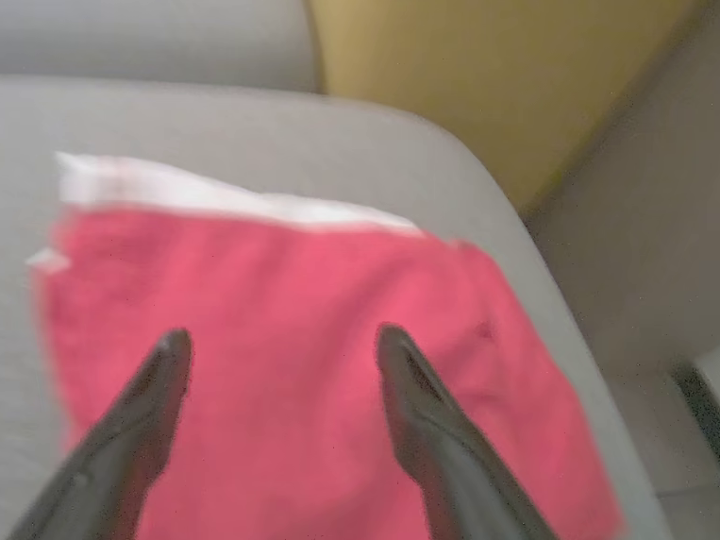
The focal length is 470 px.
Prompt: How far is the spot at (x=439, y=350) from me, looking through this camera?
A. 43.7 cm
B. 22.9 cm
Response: B

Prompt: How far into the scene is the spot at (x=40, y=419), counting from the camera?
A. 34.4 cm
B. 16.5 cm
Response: B

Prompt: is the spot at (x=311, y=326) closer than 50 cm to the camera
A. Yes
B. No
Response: A

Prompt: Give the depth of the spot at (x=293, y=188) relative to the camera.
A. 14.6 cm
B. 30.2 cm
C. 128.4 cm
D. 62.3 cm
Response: B

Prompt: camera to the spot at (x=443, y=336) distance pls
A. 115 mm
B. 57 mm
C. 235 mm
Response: C

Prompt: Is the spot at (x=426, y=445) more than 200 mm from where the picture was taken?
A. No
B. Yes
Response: A

